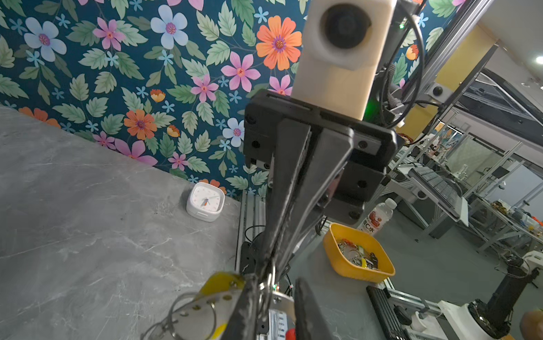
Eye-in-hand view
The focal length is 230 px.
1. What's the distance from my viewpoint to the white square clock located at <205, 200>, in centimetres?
It's roughly 62.4 cm from the lens.
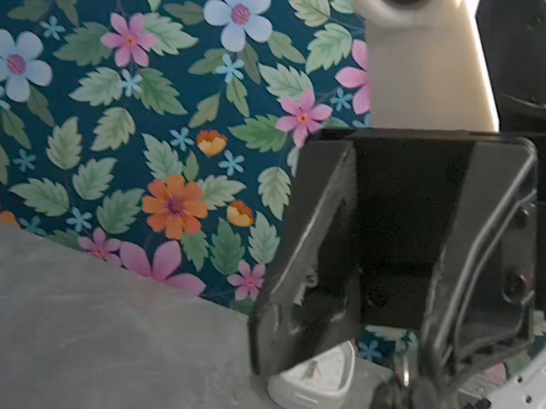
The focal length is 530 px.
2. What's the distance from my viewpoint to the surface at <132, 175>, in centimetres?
It's roughly 80.3 cm from the lens.
